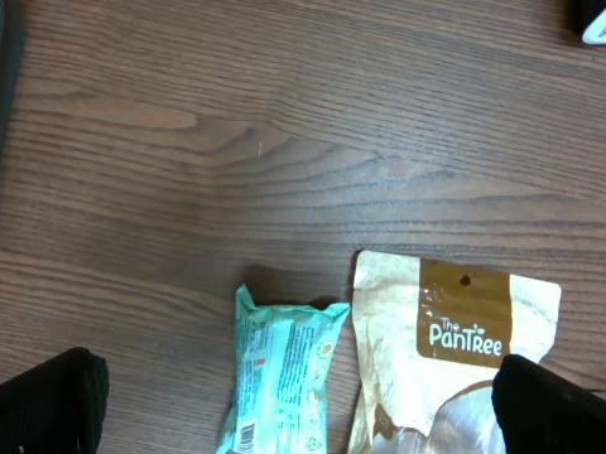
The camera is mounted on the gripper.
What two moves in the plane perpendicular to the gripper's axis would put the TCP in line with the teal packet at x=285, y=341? The gripper should go 0.7cm left and 11.2cm down.
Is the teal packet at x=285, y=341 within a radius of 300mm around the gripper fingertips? yes
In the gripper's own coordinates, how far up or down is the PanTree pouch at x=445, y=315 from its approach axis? You'd move 10.1cm down.
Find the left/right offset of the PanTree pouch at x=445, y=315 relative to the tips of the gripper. Best guess: 10.0cm right.
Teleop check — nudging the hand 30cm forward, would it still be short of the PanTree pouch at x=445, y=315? no
